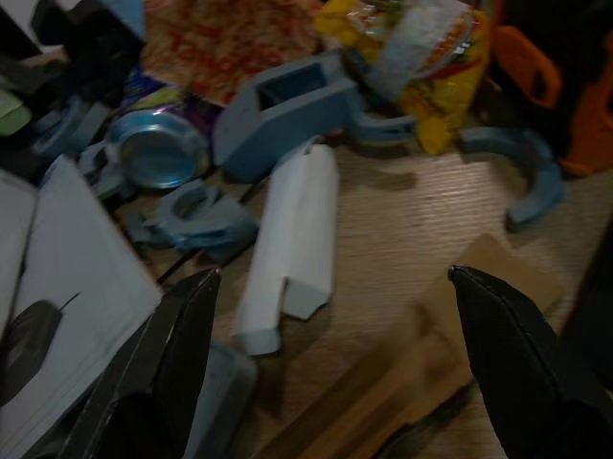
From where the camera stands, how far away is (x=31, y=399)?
6.29 inches

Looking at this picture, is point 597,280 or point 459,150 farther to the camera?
point 459,150

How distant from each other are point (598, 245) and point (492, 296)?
0.335ft

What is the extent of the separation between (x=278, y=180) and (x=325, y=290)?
0.223ft

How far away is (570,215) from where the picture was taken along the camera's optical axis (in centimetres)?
16.5

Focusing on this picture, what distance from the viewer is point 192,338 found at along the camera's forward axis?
8.3cm

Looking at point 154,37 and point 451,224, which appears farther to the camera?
point 154,37

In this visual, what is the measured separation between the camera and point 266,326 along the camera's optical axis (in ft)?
0.491

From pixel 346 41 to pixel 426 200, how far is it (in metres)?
0.097

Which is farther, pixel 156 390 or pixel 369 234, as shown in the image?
pixel 369 234

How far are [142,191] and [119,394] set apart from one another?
23.1 cm

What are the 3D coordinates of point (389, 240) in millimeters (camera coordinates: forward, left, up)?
(183, -39, -8)

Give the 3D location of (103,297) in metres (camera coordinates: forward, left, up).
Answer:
(0.176, 0.091, -0.033)

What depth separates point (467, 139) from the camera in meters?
0.202

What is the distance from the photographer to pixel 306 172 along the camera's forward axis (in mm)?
196

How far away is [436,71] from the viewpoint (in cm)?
20.6

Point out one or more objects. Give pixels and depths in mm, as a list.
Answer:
- brown cardboard scrap [436,353]: 144 mm

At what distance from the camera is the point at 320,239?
180 mm
